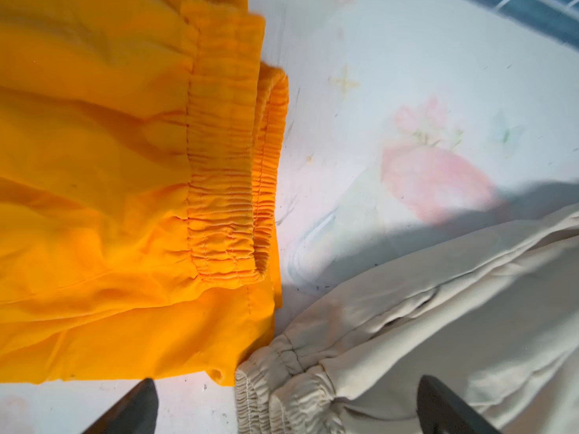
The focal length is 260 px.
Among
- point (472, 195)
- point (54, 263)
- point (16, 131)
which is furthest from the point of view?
point (472, 195)

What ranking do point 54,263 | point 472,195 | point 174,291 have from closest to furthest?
point 54,263
point 174,291
point 472,195

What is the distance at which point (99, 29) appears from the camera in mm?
146

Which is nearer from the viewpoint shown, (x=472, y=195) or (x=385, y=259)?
(x=385, y=259)

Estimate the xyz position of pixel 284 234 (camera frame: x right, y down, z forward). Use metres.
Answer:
(-0.004, 0.016, 0.233)

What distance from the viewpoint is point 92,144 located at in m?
0.14

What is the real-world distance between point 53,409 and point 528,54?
1.827 ft

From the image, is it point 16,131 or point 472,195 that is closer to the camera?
point 16,131

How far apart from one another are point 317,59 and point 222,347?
239 mm

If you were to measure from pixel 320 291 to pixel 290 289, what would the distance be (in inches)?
1.14

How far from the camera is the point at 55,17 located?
138mm

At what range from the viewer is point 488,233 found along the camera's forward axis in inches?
10.65

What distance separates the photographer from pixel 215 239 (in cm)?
16.7

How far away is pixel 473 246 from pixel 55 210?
32.7cm

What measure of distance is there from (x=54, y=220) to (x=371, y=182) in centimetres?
23.8

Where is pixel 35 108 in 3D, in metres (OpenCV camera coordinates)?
(-0.123, -0.049, 0.131)

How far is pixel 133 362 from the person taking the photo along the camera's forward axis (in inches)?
6.99

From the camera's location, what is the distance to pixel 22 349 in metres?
0.16

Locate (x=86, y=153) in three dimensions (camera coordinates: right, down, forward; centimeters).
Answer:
(-10.4, -3.0, 13.7)

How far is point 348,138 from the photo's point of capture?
0.831 ft

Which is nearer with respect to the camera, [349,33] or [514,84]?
[349,33]

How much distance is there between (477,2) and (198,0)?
0.31 meters

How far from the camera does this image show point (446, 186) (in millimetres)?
283
